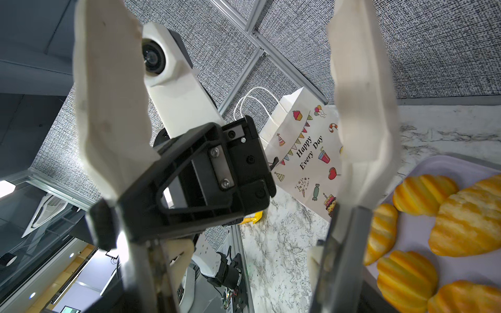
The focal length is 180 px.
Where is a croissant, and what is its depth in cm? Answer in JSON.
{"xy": [420, 194], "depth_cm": 30.4}
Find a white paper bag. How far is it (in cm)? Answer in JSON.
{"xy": [303, 147], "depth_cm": 41.8}
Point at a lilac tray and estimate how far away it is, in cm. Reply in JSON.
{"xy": [449, 165], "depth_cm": 32.5}
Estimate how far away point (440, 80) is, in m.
0.40
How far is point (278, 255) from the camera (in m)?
0.57
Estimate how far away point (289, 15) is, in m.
0.55
